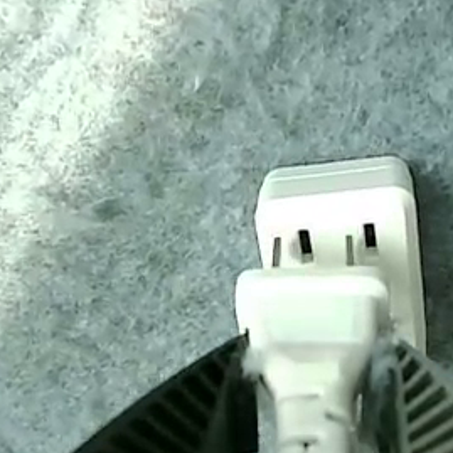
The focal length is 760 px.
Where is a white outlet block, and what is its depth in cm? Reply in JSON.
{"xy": [335, 221], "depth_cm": 14.1}
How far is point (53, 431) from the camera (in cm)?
18.7
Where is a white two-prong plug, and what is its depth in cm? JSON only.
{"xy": [309, 330], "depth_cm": 12.3}
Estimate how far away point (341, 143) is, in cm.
15.2
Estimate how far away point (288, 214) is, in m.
0.14
